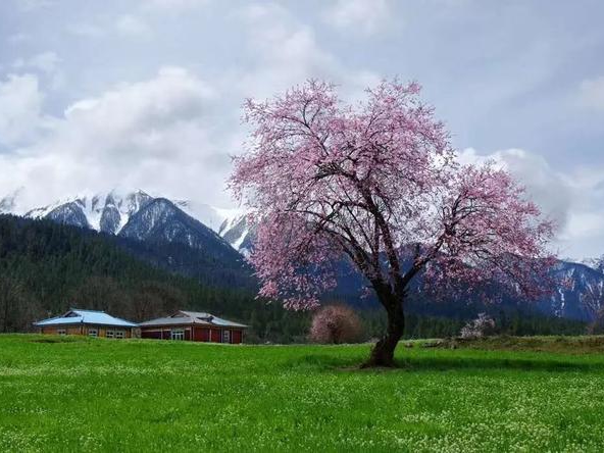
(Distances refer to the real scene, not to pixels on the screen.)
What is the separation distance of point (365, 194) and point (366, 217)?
1.76 meters

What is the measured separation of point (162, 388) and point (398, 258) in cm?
1575

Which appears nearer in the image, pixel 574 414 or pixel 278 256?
pixel 574 414

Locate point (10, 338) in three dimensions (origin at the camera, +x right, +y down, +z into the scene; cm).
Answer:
(-3045, 1168, 6509)

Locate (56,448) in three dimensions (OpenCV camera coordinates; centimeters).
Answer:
(-499, 452, 1267)

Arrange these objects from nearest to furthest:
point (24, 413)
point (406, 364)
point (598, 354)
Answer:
point (24, 413) < point (406, 364) < point (598, 354)

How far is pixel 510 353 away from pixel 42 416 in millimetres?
33894

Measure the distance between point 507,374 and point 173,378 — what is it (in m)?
14.1

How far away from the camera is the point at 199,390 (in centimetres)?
2100

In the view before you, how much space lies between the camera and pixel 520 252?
33441 millimetres

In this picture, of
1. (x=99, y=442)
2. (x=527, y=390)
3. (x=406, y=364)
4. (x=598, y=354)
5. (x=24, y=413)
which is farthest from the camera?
(x=598, y=354)

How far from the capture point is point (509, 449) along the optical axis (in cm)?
1191

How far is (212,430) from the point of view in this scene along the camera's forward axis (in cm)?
1382

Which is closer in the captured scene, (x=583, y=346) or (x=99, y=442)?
(x=99, y=442)

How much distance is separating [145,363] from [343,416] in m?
22.3

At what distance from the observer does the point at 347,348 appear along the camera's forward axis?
175 ft

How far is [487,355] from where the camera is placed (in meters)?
40.3

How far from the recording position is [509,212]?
3357 cm

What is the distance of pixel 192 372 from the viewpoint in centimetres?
2842

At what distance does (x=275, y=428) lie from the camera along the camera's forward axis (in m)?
14.2

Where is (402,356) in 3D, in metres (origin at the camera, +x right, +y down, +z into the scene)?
(6.31, 8.16, 38.94)

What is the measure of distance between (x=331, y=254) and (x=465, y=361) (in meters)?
9.51

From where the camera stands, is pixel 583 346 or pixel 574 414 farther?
pixel 583 346
